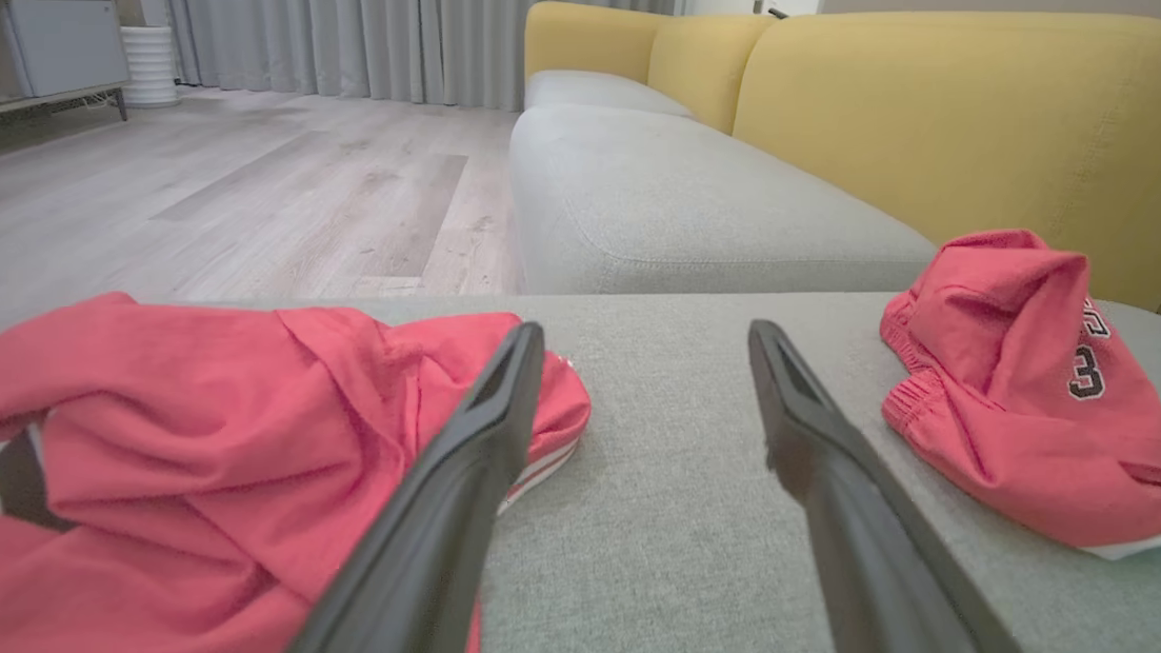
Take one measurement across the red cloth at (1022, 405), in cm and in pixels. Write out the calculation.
Actual size ≈ 16.9 cm
Endpoints: (939, 253), (1098, 545)
Size in the image = √((1098 - 939)² + (545 - 253)²) = 332 px
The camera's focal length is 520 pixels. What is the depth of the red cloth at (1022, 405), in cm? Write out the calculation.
Distance from the camera = focal length × actual size / size in the image = 520 × 16.9 / 332 = 26.5 cm
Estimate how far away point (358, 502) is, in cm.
16.2
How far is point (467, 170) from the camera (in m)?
1.992
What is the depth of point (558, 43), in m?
2.590
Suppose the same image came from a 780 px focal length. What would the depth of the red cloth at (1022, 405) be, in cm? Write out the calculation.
Distance from the camera = focal length × actual size / size in the image = 780 × 16.9 / 332 = 39.7 cm
